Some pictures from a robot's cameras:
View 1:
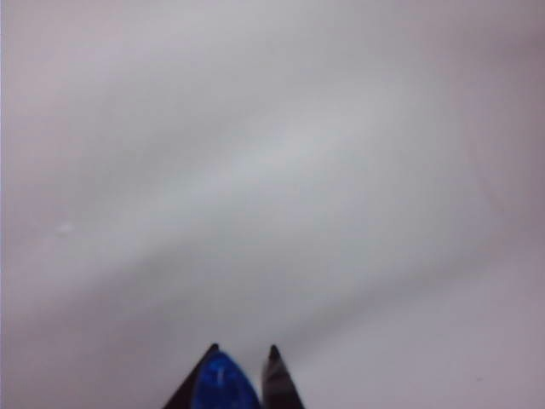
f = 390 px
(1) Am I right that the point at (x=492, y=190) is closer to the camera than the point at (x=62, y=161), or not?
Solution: No
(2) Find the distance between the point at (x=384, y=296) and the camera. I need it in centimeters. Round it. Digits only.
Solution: 17
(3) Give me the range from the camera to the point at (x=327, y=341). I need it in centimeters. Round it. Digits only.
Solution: 17
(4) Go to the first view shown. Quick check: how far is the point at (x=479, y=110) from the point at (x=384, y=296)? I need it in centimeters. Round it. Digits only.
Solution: 9
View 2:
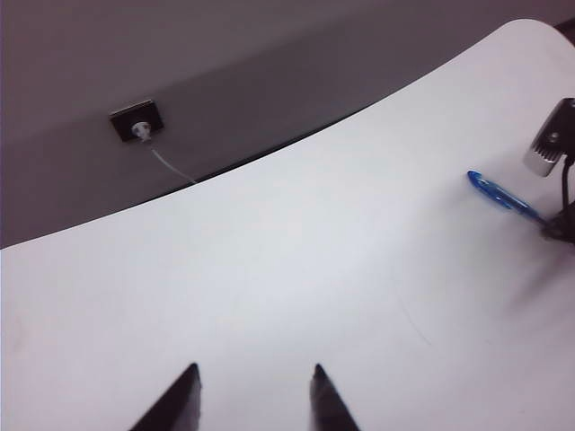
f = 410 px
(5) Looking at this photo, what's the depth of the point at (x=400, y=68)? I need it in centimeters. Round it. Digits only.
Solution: 108
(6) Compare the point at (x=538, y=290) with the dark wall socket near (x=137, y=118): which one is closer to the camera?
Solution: point at (x=538, y=290)
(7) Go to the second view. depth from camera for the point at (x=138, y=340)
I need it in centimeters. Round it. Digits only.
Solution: 35
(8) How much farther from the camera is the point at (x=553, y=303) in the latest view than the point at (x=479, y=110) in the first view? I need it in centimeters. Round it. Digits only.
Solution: 21
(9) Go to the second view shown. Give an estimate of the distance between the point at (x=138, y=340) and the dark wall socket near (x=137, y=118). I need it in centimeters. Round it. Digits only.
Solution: 54
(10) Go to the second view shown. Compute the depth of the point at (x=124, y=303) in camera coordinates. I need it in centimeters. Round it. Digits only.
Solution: 36
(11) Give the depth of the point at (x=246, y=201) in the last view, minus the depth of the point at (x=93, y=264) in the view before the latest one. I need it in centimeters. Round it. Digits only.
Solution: 25
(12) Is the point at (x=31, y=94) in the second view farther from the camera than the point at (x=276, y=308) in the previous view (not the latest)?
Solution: Yes
